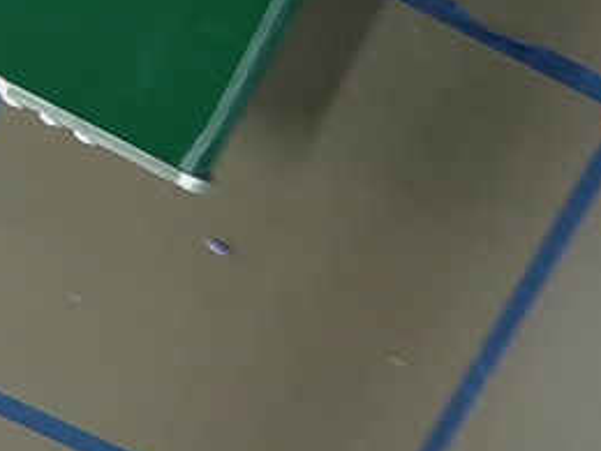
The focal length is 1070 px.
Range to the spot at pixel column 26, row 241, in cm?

45.1

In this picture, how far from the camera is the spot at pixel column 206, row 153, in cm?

37.2

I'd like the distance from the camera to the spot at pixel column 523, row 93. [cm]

44.3

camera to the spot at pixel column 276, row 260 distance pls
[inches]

18.1

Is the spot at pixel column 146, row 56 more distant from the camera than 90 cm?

No

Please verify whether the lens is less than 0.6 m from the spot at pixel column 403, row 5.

Yes

